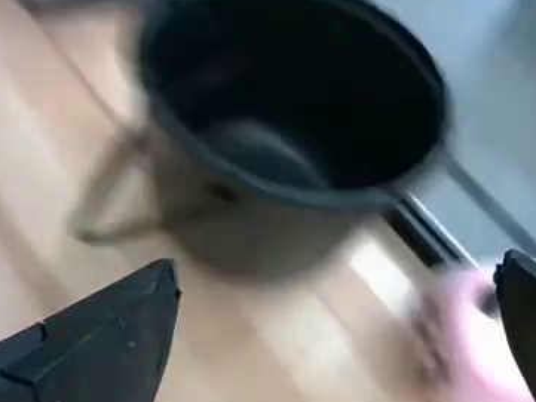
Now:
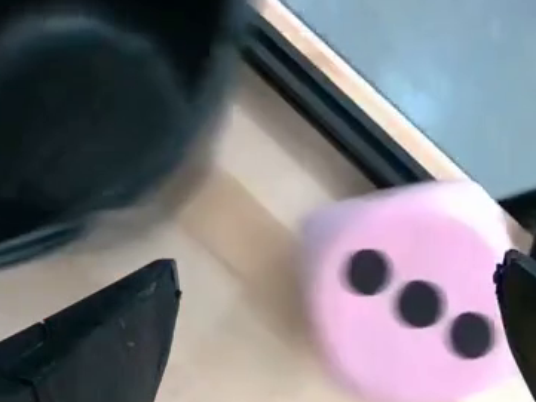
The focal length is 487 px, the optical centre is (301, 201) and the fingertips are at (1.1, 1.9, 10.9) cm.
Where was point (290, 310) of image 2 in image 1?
[394, 370]
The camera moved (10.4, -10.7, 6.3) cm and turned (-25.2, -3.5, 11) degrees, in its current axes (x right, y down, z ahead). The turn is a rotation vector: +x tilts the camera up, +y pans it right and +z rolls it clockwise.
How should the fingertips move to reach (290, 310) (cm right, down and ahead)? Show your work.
Same point in image 1: (394, 370)
Lens distortion: small
With the camera's turn undone = (394, 370) rotated by (25.2, 3.5, -11) degrees = (430, 128)
Shift in y = 128 - 310 = -182 px
Pixels from centre = 128 - 201 = -73 px
Depth = (focal length * move down - pixels from centre * move ahead) / shift = (487 * (-10.7) - (-73) * 6.3) / (-182) = (-5210.9 - (-459.9)) / (-182) = -4751 / (-182) = 26.1 cm
Right of the camera = (x - centre x) * depth / focal length = (290 - 301) * 26.1 / 487 = -0.6 cm
Down from the camera = (y - centre y) * depth / focal length = (310 - 201) * 26.1 / 487 = 5.8 cm
From the fingertips = (right, down, depth) - fingertips = (-0.6, 5.8, 26.1) - (1.1, 1.9, 10.9) = (-1.7, 3.9, 15.2) cm
Between the fingers? no
